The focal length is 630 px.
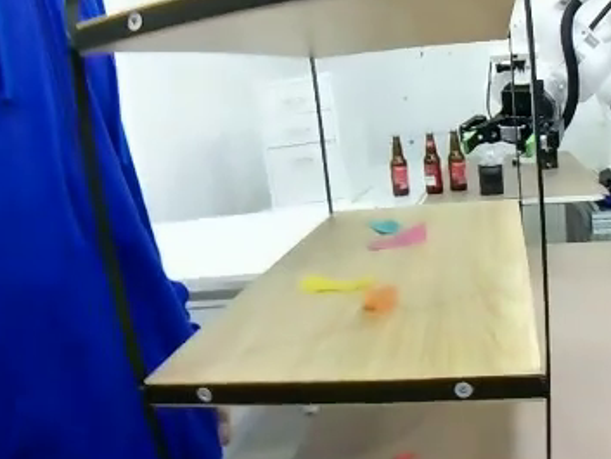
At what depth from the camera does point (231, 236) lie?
146.7 cm

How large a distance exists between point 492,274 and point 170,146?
2088 mm

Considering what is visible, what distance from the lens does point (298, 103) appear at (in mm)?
2085

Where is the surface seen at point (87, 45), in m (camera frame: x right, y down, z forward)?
(-0.104, -0.087, 0.278)

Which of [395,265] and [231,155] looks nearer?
[395,265]

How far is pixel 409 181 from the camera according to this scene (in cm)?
245.3

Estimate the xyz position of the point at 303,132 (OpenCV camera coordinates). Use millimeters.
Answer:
(-10, -325, 2100)

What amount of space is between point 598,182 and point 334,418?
1.93 metres

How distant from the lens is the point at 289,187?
7.022 ft

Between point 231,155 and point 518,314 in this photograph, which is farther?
point 231,155

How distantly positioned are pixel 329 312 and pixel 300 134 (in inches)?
69.87

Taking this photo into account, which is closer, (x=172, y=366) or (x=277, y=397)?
(x=277, y=397)

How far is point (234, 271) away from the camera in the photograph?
115.7 centimetres

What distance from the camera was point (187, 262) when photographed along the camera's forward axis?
50.29 inches

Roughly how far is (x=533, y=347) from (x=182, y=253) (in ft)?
3.81

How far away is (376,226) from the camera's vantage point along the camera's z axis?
0.56 m

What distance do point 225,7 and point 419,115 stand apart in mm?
3072

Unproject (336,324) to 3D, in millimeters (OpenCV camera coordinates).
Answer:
(17, 52, 346)

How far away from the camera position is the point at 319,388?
0.28m

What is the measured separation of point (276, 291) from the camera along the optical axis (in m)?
0.42

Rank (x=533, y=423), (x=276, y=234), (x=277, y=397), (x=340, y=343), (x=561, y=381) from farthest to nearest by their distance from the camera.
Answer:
(x=276, y=234), (x=561, y=381), (x=533, y=423), (x=340, y=343), (x=277, y=397)

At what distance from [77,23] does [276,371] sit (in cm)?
19.5

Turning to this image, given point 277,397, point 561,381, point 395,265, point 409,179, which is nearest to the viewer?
point 277,397
